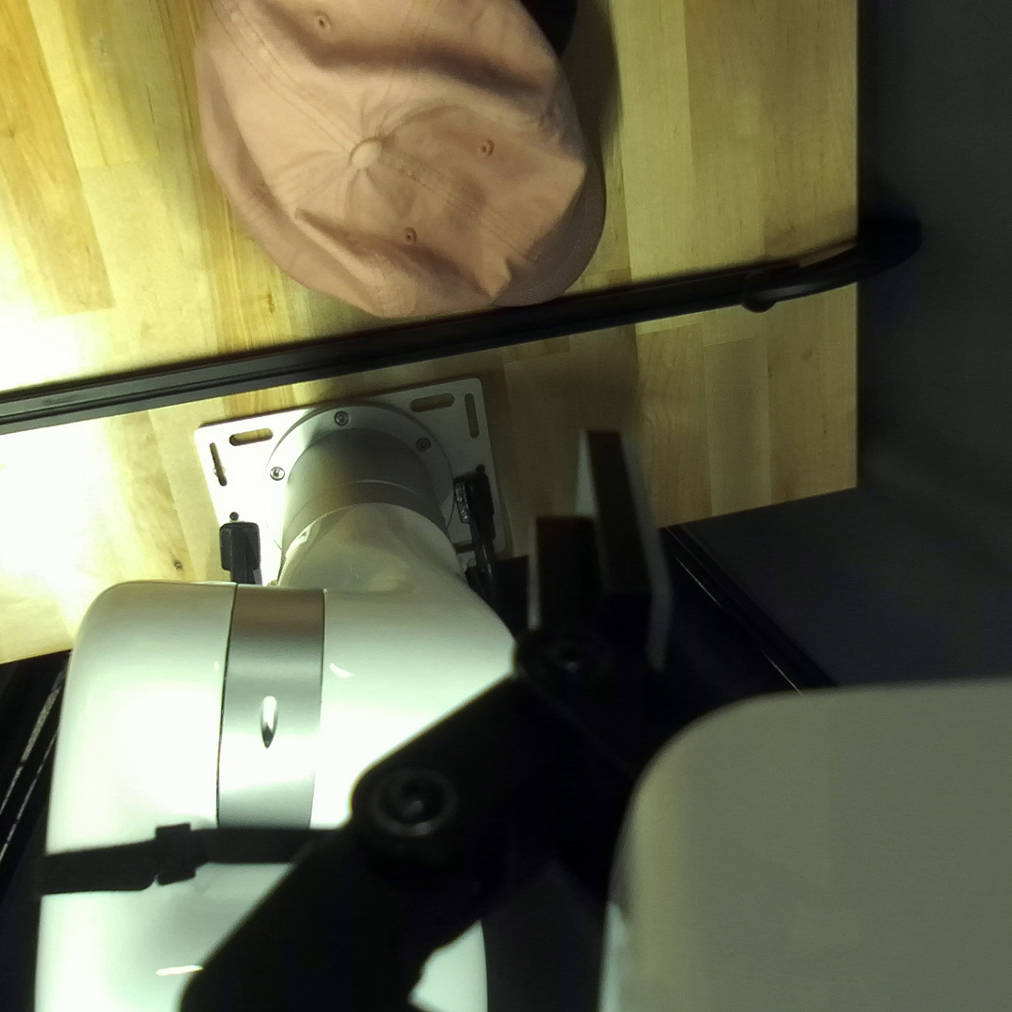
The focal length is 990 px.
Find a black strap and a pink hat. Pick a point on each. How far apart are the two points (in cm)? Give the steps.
Black strap: at (107, 870), depth ≈ 33.8 cm
Pink hat: at (388, 121), depth ≈ 44.2 cm
Offset across the image ≈ 31.0 cm
Depth offset = 44.2 − 33.8 = 10.4 cm
Straight-line distance = √(offset across the image² + depth offset²) = √(31.0² + 10.4²) = 32.7 cm
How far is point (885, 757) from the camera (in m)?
0.071
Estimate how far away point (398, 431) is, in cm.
61.0
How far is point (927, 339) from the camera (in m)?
0.636
